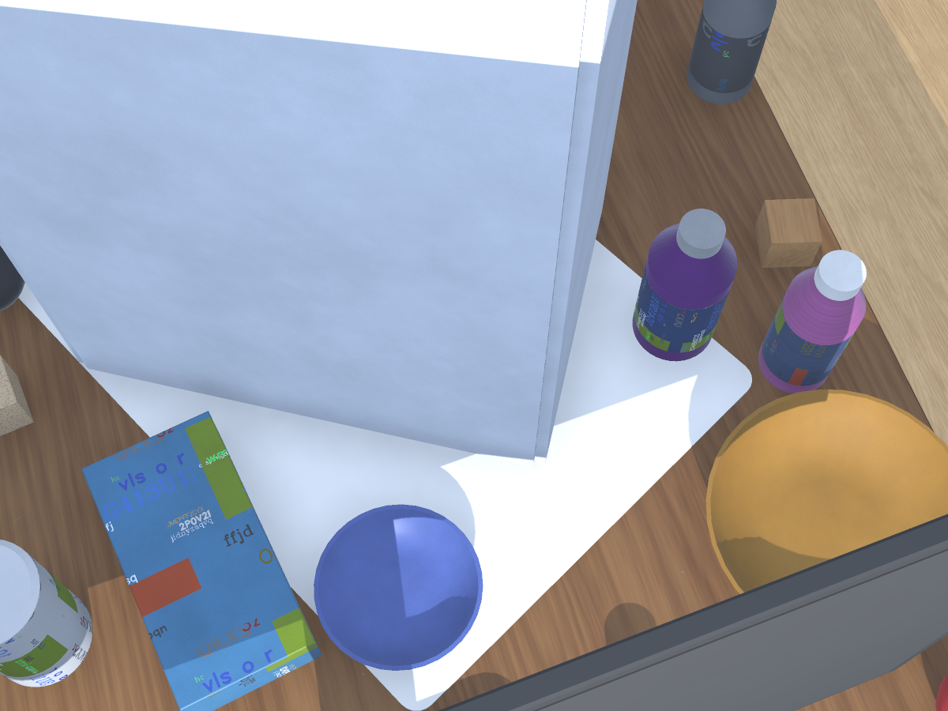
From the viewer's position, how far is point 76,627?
821 millimetres

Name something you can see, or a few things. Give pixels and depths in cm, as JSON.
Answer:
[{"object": "bottle", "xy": [814, 323], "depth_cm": 84.2}, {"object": "box", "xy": [200, 566], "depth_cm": 83.6}]

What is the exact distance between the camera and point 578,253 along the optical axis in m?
0.69

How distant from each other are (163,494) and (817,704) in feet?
1.48

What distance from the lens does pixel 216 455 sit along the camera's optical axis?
868 mm

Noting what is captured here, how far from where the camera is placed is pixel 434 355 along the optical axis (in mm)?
775

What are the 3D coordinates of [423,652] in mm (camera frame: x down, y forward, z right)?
(194, 839, -33)

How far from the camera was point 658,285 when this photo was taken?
0.86m

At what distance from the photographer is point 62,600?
2.610 ft

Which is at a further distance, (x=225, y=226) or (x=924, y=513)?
(x=924, y=513)

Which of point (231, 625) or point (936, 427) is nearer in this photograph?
point (231, 625)

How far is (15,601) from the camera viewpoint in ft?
2.45

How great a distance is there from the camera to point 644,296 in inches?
35.24

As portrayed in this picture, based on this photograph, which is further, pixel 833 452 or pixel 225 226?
pixel 833 452

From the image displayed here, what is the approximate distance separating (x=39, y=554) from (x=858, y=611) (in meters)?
0.63

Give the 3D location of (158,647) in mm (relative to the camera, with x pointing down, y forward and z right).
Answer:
(185, 814, -200)

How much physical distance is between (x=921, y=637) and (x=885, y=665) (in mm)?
70

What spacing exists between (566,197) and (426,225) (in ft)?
0.26
